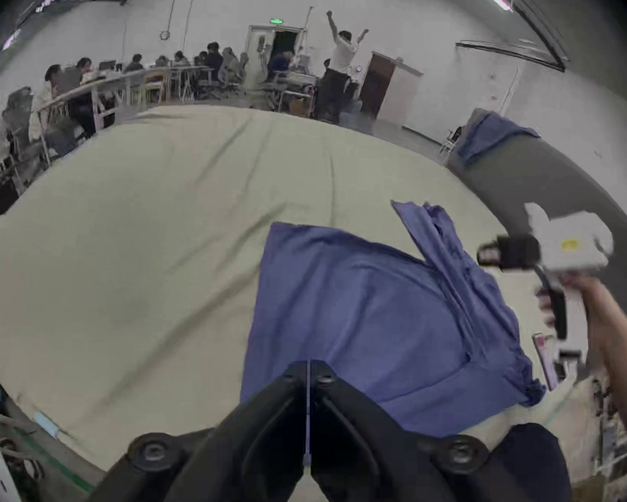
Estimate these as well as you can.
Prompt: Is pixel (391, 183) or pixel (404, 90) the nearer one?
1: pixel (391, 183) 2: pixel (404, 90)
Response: 1: pixel (391, 183)

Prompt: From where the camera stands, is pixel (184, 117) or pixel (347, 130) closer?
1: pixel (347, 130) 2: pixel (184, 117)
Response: 2: pixel (184, 117)

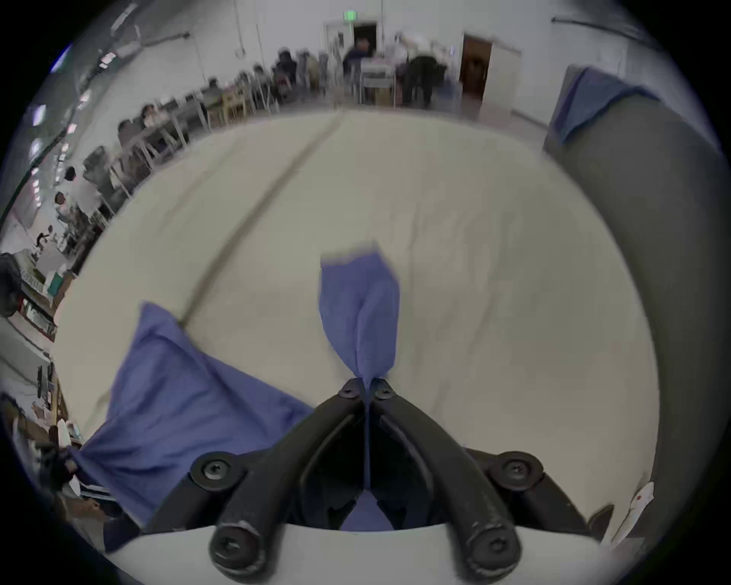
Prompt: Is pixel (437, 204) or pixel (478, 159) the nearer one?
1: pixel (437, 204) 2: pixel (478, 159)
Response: 1: pixel (437, 204)

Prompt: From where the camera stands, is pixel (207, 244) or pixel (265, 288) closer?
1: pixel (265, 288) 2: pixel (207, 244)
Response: 1: pixel (265, 288)

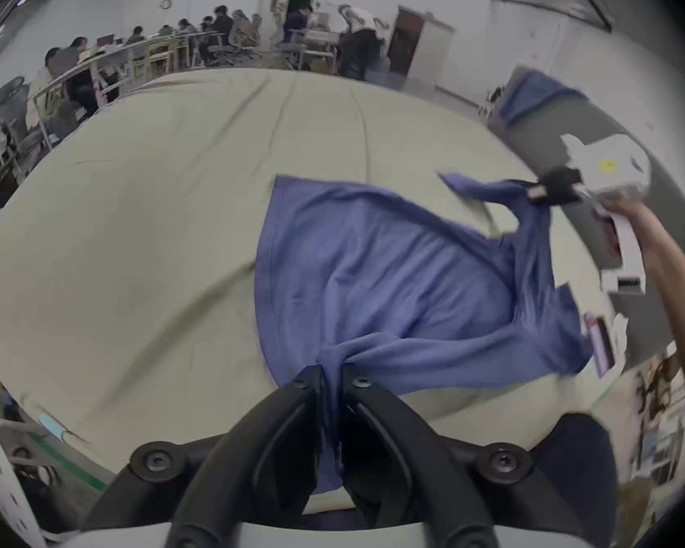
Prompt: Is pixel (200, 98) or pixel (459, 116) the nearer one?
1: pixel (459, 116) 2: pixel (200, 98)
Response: 2: pixel (200, 98)

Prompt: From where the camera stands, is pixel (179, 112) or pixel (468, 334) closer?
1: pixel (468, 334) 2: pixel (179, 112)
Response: 1: pixel (468, 334)

